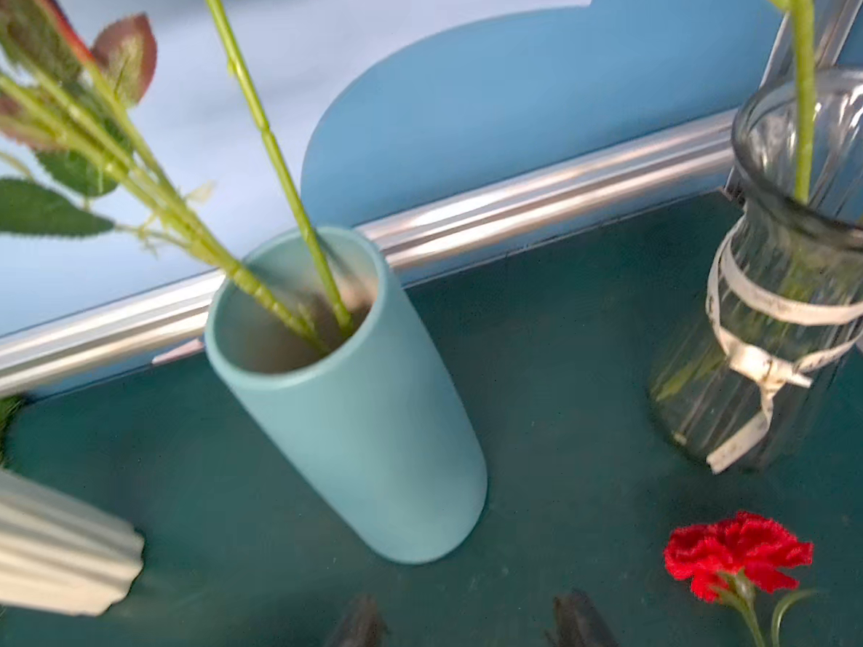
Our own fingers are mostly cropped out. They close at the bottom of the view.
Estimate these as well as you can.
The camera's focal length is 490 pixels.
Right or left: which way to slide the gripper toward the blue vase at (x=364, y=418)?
Looks like left.
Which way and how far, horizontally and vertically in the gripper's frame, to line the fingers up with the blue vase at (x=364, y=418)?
Shift 3.9cm left and 2.2cm down.
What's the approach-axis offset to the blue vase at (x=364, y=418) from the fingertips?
10.3cm along the approach axis.
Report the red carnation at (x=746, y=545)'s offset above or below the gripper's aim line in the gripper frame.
Shift 11.8cm down.
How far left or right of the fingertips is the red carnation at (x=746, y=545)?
It comes to 15.6cm right.
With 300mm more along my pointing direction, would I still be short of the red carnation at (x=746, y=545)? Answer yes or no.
no
